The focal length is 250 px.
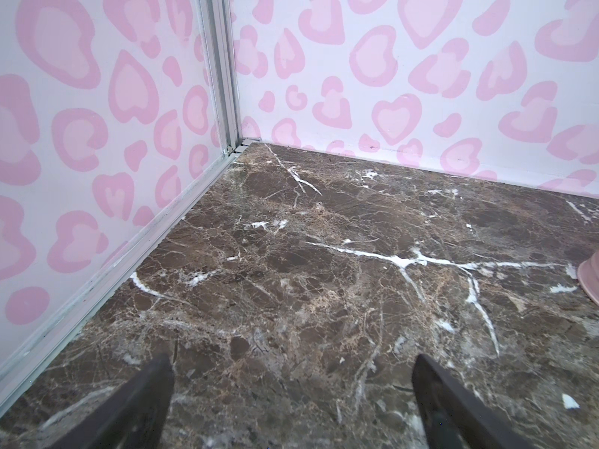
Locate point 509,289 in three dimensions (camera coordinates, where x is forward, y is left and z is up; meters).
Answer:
(0.248, -0.202, -0.058)

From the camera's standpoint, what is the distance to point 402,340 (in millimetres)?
207

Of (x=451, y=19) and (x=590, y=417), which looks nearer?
(x=590, y=417)

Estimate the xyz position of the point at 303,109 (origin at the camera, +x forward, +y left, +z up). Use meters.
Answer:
(0.442, -0.005, 0.189)

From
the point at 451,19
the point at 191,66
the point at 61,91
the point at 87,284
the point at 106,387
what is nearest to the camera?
the point at 106,387

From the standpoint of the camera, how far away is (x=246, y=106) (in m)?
0.469

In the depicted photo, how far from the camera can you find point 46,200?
0.235 meters

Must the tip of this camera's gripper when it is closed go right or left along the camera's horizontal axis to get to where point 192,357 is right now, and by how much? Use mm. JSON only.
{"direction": "left", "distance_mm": 80}

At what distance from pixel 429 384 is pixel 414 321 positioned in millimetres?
148

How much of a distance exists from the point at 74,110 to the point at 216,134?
24.4cm

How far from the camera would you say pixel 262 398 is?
0.174m

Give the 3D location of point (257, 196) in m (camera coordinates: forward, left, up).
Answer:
(0.340, 0.058, 0.036)

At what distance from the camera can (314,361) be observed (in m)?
0.193

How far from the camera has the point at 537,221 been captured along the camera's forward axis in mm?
322

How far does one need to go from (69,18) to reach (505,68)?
497 millimetres

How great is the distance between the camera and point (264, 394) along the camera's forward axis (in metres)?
0.176

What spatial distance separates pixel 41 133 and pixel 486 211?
1.616 ft

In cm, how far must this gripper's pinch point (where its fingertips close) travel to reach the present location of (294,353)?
11.0

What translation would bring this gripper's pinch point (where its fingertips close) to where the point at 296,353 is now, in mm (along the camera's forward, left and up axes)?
(101, 0, -44)

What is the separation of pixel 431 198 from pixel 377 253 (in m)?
0.137

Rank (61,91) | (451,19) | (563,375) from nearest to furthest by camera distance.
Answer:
1. (563,375)
2. (61,91)
3. (451,19)

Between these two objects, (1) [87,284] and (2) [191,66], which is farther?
(2) [191,66]

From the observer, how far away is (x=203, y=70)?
1.318ft

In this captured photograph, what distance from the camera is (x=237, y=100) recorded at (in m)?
0.458

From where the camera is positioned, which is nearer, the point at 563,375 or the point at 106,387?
the point at 106,387

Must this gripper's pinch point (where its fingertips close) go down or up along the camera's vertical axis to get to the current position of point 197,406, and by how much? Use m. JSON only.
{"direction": "down", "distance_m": 0.066}

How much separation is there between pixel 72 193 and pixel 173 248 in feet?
0.380
